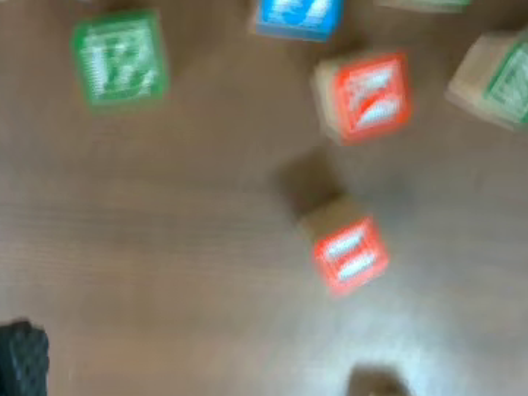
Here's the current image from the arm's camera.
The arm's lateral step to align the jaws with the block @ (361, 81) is 3cm right.
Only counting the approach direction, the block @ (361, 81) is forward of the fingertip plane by 13cm.
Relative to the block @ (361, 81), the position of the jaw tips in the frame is lower.
